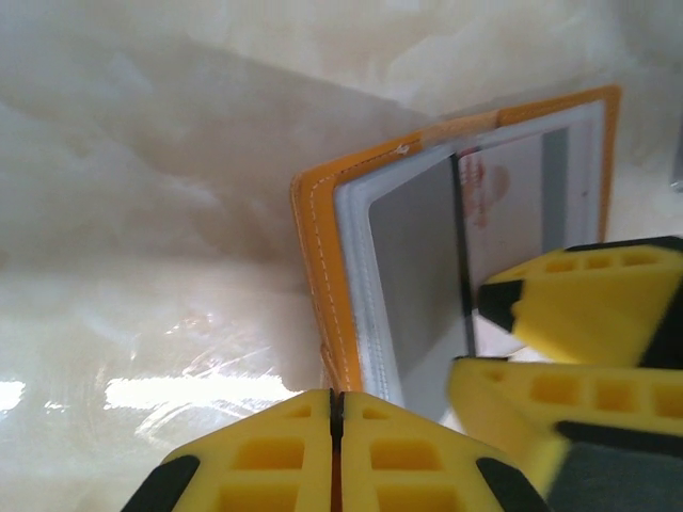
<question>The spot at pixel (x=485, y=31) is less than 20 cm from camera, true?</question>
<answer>Yes.</answer>
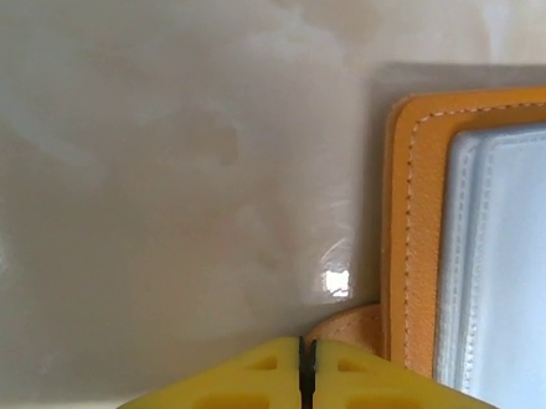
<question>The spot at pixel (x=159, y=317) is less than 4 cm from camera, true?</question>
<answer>No.</answer>
